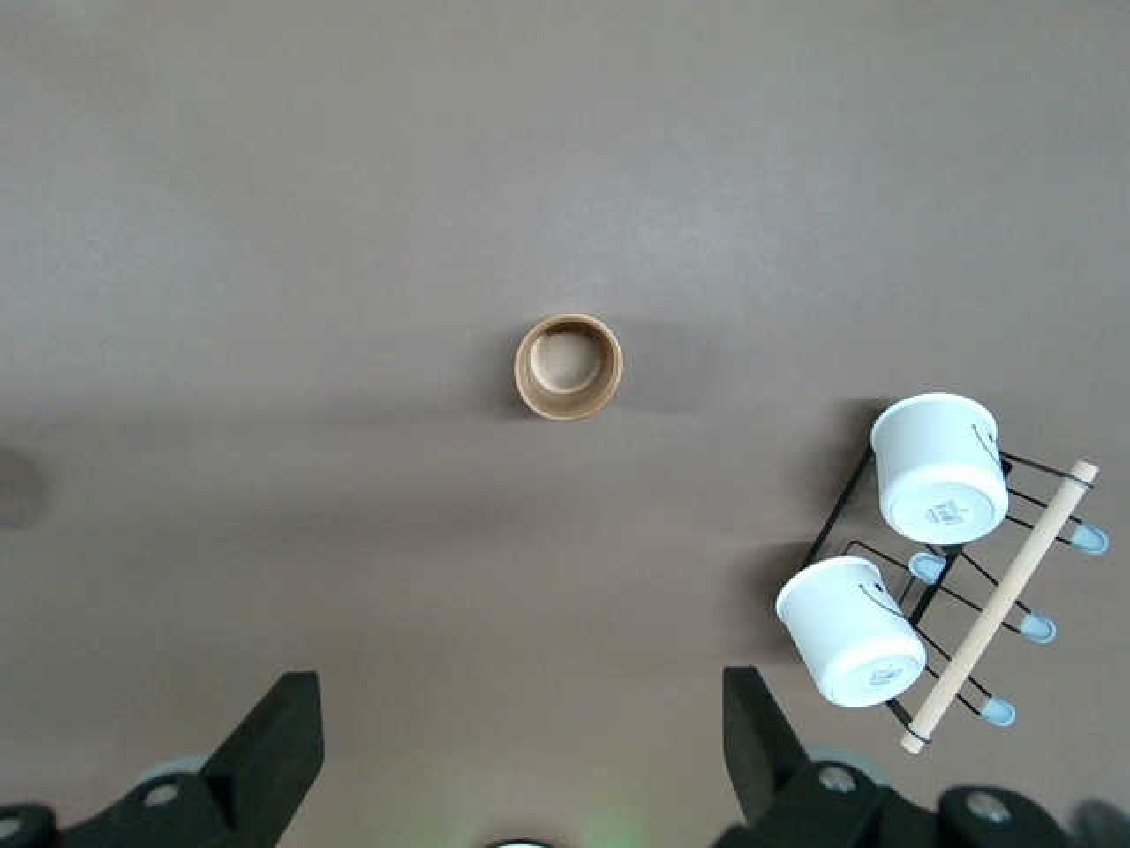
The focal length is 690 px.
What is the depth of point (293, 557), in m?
0.666
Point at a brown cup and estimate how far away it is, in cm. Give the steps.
Location: (571, 357)
Endpoints: (568, 315), (568, 419)
Size in the image = 419 - 315 = 104 px
Real size ~ 9.1 cm
Distance = focal length * real size / size in the image = 690 * 9.1 / 104 = 60.4 cm
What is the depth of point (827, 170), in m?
0.600
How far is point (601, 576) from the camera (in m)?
0.671
